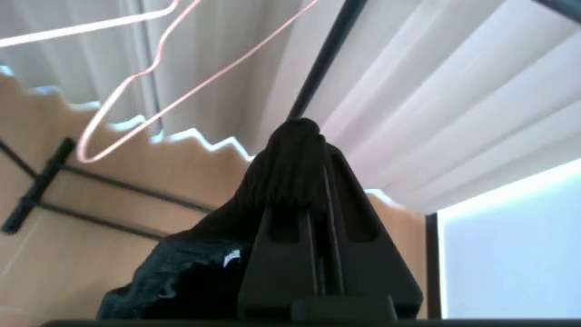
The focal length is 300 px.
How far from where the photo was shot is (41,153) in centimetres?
118.4

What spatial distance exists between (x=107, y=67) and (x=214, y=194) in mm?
665

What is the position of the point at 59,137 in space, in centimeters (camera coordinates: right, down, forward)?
(-98.6, -11.4, 123.5)

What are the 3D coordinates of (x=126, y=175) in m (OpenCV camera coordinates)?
(-0.703, 0.051, 1.258)

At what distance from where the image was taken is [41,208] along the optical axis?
1107 millimetres

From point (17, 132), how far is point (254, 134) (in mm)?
988

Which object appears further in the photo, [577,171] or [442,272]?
[442,272]

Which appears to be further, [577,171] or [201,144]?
[201,144]

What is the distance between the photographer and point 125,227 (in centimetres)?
117.1

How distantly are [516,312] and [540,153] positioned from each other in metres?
0.574

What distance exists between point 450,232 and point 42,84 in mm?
1986

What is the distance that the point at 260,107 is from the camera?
1.183m

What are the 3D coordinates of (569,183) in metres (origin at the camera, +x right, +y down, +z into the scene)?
(0.950, 0.066, 0.968)

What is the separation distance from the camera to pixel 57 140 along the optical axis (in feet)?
4.034

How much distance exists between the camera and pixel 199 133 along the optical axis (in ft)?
4.671

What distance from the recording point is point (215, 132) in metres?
1.393

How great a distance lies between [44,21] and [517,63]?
4.612 feet

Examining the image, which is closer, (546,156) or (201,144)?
(546,156)

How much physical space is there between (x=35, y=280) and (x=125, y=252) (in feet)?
0.933

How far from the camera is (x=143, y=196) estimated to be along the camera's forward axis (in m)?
1.245

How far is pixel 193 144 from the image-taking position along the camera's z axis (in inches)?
56.43
